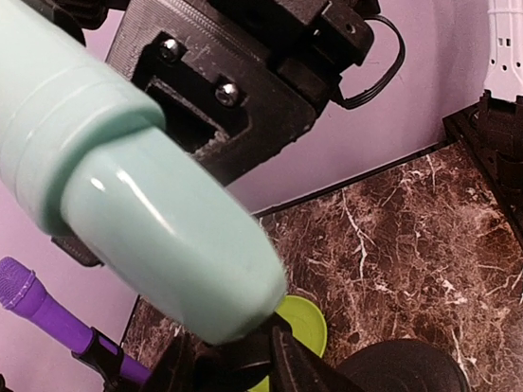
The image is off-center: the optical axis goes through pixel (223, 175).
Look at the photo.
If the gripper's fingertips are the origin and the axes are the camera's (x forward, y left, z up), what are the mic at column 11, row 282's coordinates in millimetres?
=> 149, 196, -44
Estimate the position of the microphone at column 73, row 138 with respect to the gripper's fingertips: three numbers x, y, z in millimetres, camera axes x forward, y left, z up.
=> -48, 25, 59
